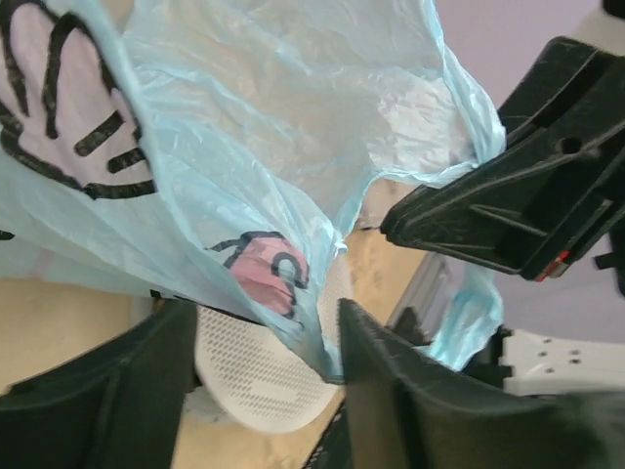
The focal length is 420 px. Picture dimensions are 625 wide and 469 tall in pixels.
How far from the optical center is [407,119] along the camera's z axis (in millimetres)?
173

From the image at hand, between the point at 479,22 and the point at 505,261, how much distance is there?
55.2 cm

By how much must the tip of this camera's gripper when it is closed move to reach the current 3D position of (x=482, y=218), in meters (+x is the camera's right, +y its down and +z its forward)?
(0.092, -0.032, 0.043)

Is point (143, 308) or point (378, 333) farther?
point (143, 308)

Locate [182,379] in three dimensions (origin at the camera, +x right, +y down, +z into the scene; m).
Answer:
(-0.040, 0.043, 0.124)

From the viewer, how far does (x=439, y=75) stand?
0.566 ft

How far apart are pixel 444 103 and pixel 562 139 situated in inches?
2.04

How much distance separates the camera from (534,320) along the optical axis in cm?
78.7

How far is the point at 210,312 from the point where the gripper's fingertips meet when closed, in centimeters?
13.3

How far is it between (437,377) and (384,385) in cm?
1.0

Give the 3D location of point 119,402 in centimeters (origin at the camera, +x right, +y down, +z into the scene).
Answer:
(-3.7, 3.2, 7.7)

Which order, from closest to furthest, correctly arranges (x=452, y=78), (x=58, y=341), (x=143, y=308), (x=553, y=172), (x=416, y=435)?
(x=416, y=435), (x=452, y=78), (x=553, y=172), (x=58, y=341), (x=143, y=308)

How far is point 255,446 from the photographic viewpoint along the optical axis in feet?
1.20

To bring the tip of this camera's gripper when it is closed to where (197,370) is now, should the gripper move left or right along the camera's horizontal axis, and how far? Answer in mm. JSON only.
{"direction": "left", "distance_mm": 54}

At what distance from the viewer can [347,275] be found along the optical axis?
41.6cm

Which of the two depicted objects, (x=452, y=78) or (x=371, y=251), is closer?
(x=452, y=78)

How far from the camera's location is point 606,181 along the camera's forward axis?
194 mm

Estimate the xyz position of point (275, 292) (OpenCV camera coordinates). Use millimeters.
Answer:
(-11, 17, 125)

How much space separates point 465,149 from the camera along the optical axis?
177mm

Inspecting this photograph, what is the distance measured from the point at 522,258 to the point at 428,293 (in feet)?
1.80

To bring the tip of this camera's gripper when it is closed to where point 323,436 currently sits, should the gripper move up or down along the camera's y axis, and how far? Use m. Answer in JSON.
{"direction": "down", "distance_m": 0.189}

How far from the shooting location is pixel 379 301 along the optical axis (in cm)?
60.4

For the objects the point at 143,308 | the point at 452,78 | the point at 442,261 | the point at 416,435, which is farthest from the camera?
the point at 442,261

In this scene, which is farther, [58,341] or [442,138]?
[58,341]

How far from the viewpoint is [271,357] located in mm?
309

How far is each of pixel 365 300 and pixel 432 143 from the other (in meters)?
0.42

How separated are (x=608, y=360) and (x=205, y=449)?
401mm
